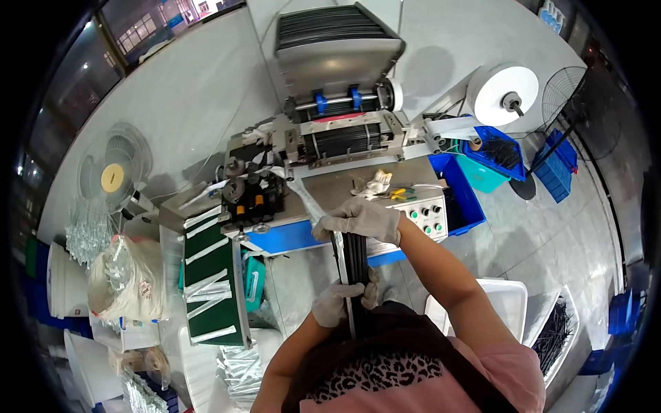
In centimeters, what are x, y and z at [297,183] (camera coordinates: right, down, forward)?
(-14.5, -14.0, 79.0)

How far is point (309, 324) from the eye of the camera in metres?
0.359

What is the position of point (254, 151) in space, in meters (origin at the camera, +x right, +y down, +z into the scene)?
(-0.373, -0.322, 0.895)

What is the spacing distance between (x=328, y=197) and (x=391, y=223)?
1.651 ft

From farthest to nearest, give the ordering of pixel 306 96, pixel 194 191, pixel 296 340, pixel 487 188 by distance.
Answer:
pixel 487 188
pixel 194 191
pixel 306 96
pixel 296 340

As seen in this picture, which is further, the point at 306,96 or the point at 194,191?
the point at 194,191

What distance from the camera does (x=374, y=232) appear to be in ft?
1.049

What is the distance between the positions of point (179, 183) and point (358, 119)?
1.286 meters

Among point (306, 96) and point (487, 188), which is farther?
point (487, 188)

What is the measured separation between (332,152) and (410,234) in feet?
1.607

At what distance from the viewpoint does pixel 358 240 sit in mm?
346

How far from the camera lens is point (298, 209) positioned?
807mm

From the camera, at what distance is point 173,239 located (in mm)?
1054

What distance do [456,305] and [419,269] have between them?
0.092 m

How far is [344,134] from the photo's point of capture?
2.167ft

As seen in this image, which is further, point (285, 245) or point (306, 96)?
point (285, 245)

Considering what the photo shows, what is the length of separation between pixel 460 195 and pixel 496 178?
353mm

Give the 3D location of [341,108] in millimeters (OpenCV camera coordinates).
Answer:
(21, -356, 606)

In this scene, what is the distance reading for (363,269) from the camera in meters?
0.347

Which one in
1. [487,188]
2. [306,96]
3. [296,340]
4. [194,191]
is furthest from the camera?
[487,188]

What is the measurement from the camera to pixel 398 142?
71.5 cm

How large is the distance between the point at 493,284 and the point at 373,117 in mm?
842

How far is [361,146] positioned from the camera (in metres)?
0.703
